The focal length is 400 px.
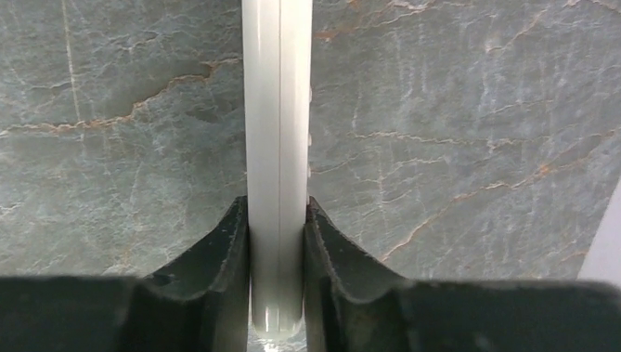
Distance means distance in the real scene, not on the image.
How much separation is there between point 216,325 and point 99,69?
0.309 feet

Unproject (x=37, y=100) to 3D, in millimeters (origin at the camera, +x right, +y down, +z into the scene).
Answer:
(-84, -23, 116)

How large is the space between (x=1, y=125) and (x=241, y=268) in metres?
0.086

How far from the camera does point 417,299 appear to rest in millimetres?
40

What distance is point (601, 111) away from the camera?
27.0 centimetres

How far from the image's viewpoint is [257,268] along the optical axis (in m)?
0.117

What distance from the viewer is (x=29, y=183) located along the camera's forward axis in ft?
0.408

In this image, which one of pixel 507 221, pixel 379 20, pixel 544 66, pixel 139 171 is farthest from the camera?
pixel 507 221

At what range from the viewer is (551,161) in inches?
10.40

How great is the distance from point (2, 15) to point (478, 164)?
8.76 inches

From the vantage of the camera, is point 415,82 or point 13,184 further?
point 415,82

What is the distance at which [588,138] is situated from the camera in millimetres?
274

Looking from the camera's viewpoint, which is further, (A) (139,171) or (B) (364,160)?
(B) (364,160)

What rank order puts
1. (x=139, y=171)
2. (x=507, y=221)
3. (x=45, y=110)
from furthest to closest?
1. (x=507, y=221)
2. (x=139, y=171)
3. (x=45, y=110)

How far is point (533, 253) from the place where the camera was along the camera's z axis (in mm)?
299

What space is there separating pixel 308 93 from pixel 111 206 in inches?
3.41

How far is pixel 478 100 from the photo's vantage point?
0.688 ft

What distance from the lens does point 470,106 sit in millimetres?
208

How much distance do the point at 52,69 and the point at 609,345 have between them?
0.454ft

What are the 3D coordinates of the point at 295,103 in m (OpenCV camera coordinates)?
(-0.004, -0.018, 0.100)

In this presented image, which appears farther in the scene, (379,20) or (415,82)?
(415,82)

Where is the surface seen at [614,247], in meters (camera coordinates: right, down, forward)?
(0.247, 0.058, 0.345)

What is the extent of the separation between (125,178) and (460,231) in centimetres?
19.2
